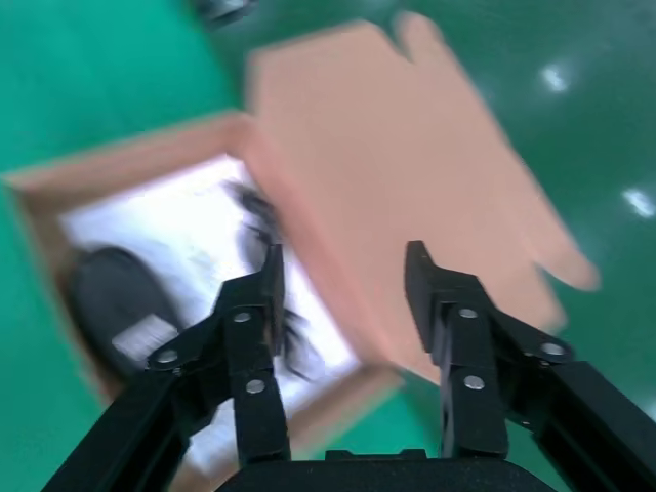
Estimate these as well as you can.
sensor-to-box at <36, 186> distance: 315 mm
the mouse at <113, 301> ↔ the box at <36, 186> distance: 105 mm
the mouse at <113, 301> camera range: 296 mm
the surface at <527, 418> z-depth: 106 mm
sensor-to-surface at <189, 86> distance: 420 mm
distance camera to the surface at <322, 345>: 378 mm
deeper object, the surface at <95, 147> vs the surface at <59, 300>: the surface at <95, 147>
